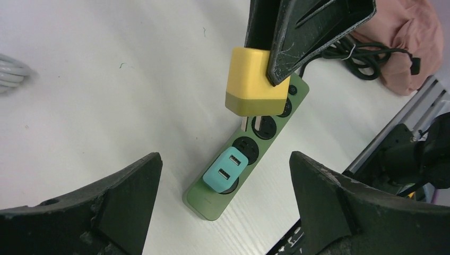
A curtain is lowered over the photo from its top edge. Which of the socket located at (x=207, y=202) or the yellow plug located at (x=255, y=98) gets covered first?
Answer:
The yellow plug
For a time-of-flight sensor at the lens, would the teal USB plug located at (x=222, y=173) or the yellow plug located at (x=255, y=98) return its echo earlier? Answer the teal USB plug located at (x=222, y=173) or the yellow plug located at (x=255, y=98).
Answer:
The yellow plug
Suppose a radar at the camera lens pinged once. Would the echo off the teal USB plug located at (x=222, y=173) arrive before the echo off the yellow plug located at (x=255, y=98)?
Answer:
No
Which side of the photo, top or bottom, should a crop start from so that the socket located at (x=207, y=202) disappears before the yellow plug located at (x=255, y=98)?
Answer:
Bottom
